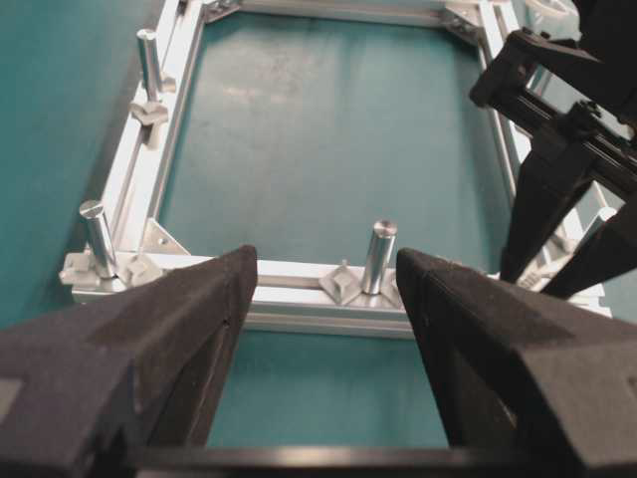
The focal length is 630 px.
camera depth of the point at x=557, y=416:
68 mm.
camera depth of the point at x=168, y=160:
435 mm.
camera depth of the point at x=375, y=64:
544 mm.
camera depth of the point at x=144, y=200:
393 mm.
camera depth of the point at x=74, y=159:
441 mm.
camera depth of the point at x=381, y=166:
461 mm.
